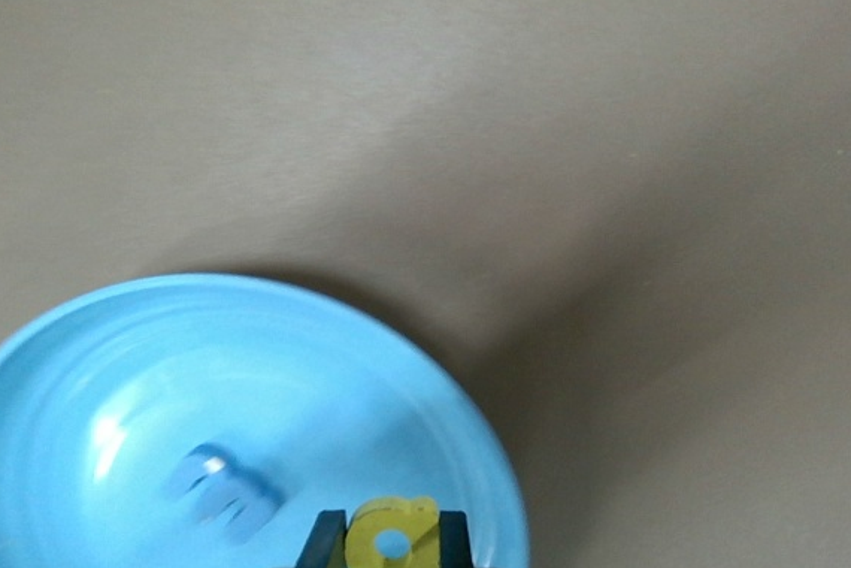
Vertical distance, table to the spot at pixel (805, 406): 0.0 centimetres
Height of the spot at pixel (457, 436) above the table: 1.9 centimetres
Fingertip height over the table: 4.8 centimetres
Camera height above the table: 19.2 centimetres
